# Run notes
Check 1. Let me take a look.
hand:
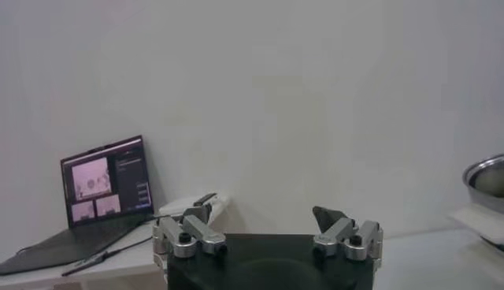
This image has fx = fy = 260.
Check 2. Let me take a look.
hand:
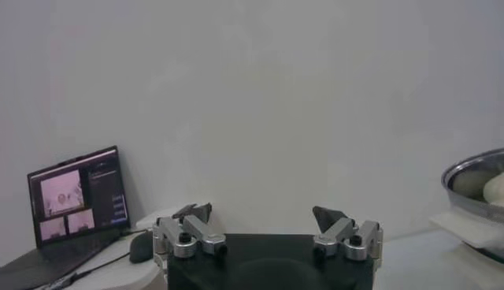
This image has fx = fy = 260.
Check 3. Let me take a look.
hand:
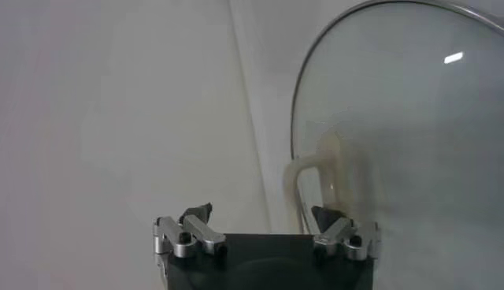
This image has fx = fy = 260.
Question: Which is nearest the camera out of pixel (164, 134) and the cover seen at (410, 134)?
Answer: cover seen at (410, 134)

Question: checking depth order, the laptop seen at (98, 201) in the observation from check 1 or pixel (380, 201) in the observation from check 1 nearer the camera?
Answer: pixel (380, 201) in the observation from check 1

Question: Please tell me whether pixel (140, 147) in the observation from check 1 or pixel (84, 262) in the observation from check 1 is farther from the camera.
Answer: pixel (140, 147) in the observation from check 1

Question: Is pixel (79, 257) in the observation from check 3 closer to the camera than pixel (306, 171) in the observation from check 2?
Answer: Yes.

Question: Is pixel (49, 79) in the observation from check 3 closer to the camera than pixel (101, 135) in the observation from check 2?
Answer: Yes.

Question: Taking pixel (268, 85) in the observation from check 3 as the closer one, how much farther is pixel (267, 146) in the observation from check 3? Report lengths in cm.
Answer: 7.4

